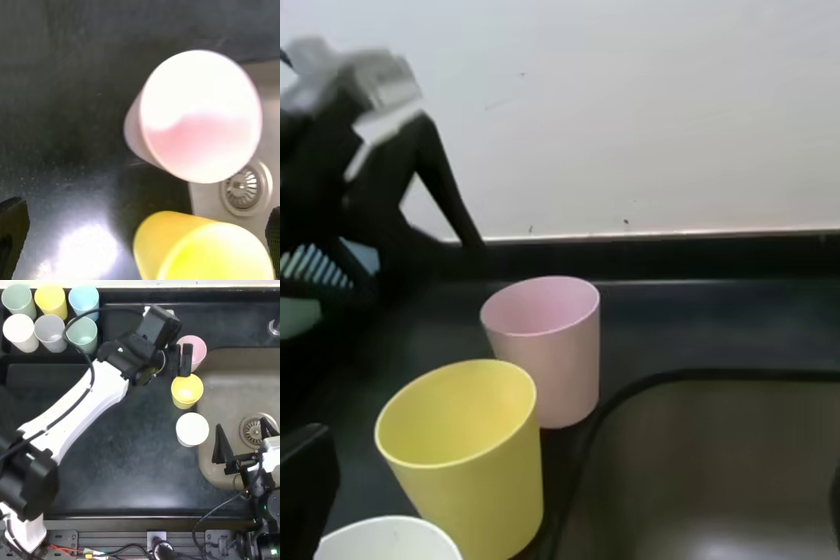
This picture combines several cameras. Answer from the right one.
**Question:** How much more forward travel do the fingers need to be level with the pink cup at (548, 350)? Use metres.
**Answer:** Around 0.178 m.

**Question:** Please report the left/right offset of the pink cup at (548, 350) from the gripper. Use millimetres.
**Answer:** 25 mm to the left.

